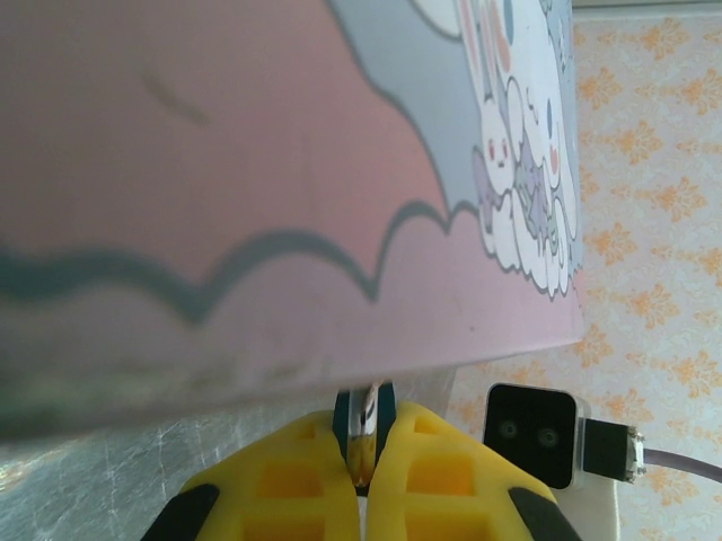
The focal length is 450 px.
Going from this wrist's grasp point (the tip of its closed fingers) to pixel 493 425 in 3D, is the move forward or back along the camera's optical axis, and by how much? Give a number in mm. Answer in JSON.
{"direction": "forward", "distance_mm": 113}

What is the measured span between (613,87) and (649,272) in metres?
0.262

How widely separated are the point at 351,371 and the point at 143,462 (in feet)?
0.413

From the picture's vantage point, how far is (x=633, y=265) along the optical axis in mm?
589

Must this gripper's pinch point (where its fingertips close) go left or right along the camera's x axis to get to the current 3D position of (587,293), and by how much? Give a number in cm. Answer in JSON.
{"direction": "right", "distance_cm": 31.9}

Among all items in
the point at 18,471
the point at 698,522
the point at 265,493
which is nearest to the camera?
the point at 265,493

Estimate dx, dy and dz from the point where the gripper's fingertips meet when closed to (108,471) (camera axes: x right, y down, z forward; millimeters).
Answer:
(-79, 28, 45)

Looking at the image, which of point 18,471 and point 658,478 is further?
point 658,478

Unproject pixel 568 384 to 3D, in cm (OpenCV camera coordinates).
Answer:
(29.5, 15.7, 61.1)

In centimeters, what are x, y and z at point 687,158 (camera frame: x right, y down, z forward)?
(43.2, -14.8, 57.2)

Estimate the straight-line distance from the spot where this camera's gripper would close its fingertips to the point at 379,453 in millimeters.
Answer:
21

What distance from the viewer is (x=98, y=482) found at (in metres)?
0.136

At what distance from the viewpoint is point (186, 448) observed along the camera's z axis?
0.168 m

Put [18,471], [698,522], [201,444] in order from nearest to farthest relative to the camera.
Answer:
[18,471] < [201,444] < [698,522]

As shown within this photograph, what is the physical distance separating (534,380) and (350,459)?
0.625 m

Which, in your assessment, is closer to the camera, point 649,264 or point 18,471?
point 18,471

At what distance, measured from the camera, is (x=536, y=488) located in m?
0.063

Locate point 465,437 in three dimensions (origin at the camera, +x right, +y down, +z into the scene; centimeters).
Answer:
(1.9, 2.9, 7.8)

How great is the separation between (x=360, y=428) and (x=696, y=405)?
0.649 metres

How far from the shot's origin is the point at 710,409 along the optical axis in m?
0.543

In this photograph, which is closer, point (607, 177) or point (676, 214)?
point (676, 214)

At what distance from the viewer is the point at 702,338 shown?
1.809 feet

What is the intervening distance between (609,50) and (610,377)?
0.456m

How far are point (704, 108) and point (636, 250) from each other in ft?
0.651

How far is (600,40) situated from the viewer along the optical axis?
62.6cm

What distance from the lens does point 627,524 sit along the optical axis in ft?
1.866

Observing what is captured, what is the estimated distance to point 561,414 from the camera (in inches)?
7.68
